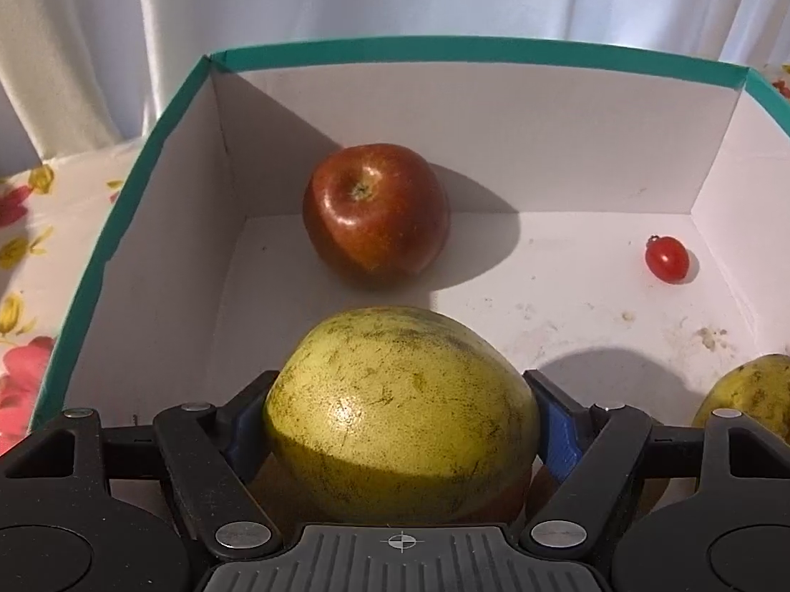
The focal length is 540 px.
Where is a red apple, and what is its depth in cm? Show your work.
Location: (376, 216)
Endpoints: (304, 224), (449, 206)
Size in pixels = sqrt((449 - 304)^2 + (224 - 206)^2) = 146 px
Real size: about 6.8 cm
Distance = focal length * real size / size in pixels = 540 * 6.8 / 146 = 25.2 cm
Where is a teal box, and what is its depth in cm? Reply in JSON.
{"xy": [470, 53], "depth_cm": 23.7}
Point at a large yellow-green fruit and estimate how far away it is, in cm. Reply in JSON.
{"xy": [398, 407], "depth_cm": 9.5}
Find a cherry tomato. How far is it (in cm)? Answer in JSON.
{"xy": [667, 259], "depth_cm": 26.4}
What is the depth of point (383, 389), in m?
0.098
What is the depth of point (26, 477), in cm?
6.9
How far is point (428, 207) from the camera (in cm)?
24.4
